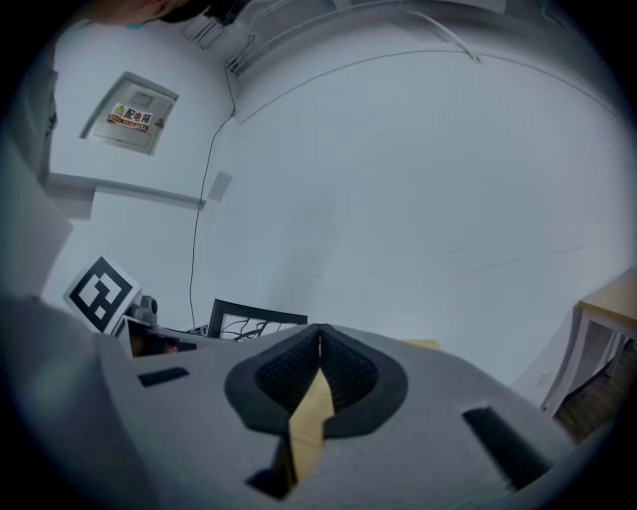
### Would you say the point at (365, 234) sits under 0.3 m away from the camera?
no

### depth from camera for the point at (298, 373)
0.076 m

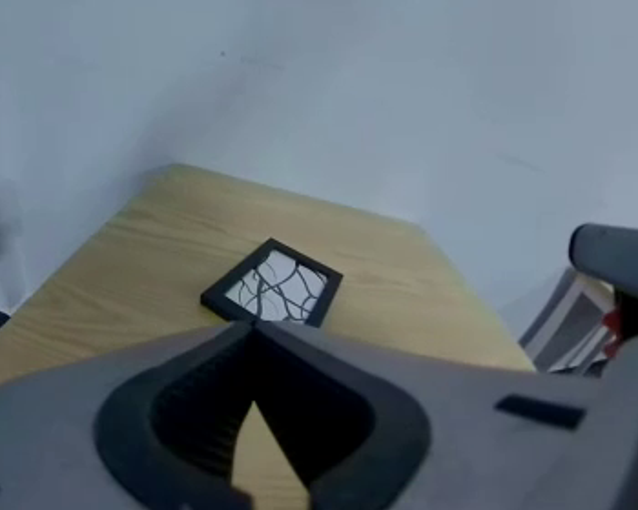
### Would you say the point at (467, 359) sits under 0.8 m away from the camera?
yes

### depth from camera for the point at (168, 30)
0.351 m

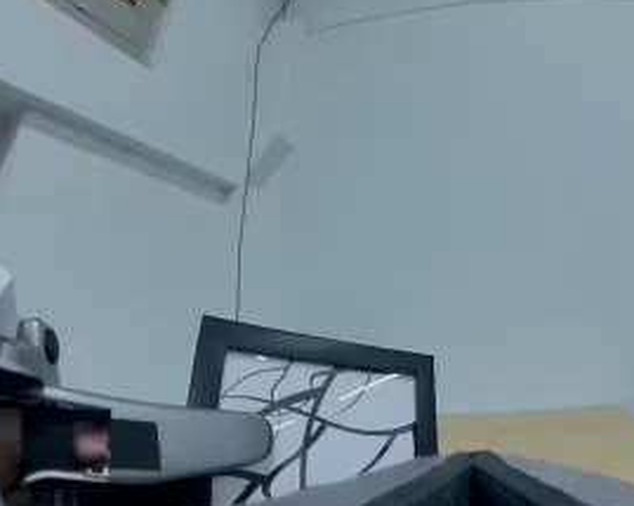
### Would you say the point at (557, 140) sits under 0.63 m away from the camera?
no

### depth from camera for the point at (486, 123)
0.982 m

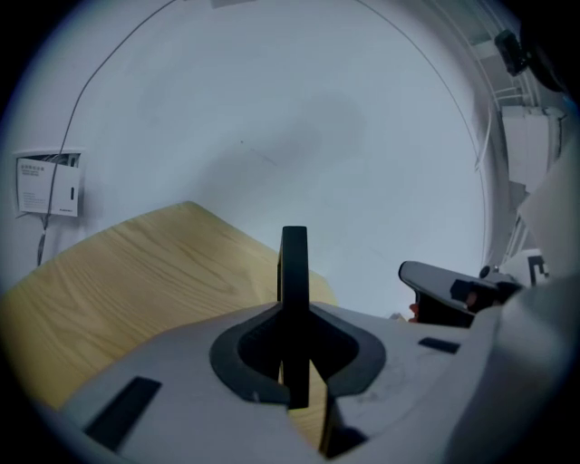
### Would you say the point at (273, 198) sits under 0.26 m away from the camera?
no

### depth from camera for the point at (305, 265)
0.092 m

